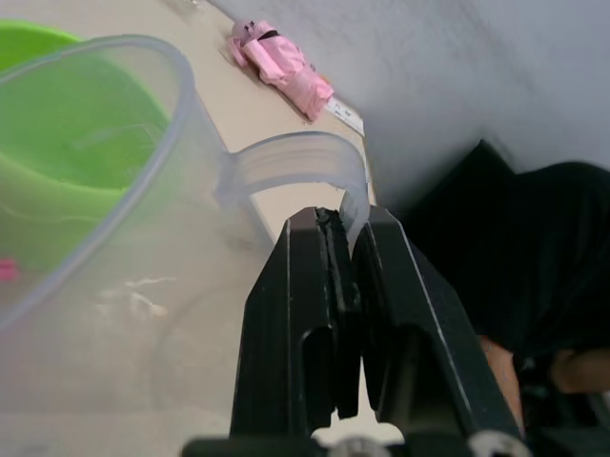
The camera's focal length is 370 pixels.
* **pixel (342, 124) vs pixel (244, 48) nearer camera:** pixel (244, 48)
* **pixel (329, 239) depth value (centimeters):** 7.2
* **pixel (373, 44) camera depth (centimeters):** 71.7
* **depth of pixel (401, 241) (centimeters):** 6.8
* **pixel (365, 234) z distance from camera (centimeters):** 7.0
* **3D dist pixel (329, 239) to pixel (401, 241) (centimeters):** 1.4
